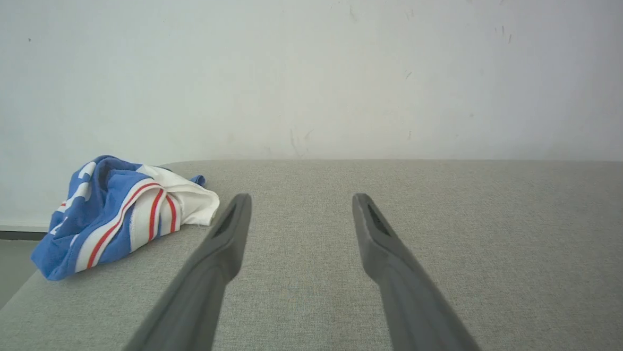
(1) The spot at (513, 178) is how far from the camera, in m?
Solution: 0.407 metres, roughly.
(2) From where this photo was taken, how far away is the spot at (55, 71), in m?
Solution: Close to 0.530 metres.
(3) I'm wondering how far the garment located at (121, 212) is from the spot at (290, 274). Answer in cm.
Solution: Straight line: 18.9 centimetres.
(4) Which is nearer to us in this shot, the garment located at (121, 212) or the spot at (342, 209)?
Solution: The garment located at (121, 212), it seems.
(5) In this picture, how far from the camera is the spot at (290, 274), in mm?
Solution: Roughly 261 millimetres.
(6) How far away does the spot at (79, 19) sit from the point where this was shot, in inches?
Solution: The depth is 18.6 inches.
